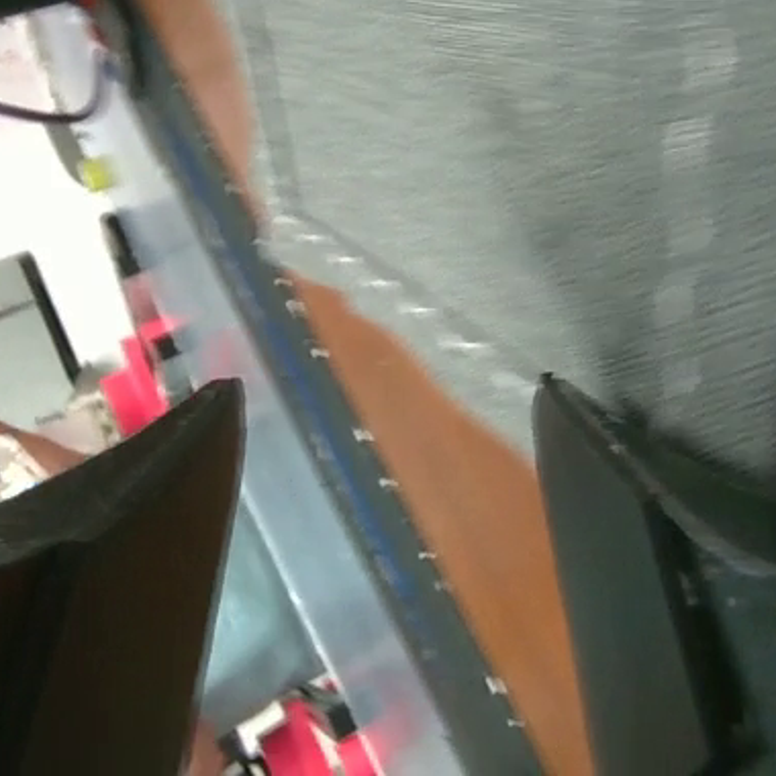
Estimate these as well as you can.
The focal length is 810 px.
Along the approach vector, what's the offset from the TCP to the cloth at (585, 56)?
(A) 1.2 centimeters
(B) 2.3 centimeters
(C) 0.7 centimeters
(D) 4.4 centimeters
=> B
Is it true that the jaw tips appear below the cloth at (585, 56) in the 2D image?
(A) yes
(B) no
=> A
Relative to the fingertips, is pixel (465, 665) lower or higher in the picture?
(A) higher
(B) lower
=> B
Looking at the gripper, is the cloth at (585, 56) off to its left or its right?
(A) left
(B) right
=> B
